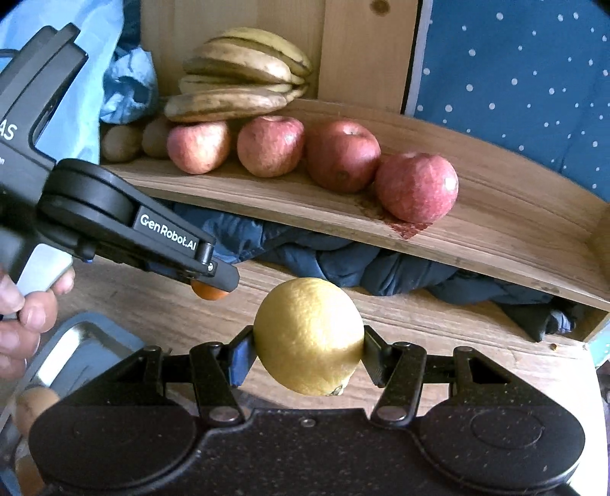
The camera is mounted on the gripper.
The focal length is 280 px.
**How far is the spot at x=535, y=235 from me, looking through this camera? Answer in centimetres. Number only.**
23.2

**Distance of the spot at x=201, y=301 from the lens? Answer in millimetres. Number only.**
236

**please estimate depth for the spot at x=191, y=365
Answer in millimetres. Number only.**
77

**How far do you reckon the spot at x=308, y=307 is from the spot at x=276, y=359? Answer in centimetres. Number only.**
2.7

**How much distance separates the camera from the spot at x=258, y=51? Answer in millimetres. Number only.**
199

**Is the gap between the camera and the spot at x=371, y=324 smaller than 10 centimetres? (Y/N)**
N

